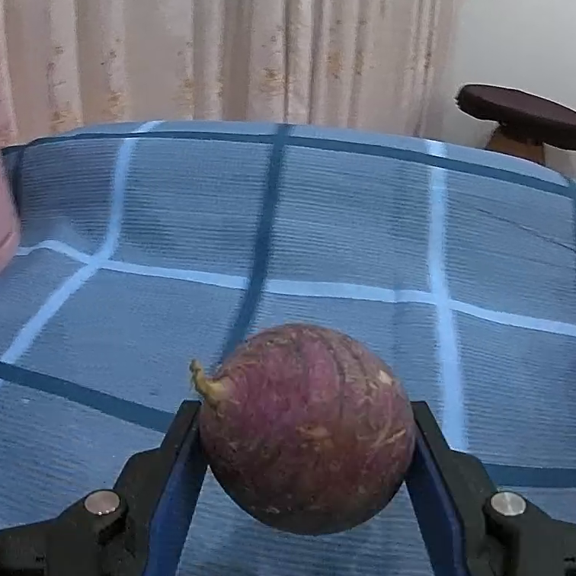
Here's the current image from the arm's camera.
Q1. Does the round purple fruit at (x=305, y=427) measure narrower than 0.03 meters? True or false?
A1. False.

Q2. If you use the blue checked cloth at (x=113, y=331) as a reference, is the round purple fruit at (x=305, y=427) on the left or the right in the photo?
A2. right

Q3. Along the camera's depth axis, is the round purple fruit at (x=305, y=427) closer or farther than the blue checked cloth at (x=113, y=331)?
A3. closer

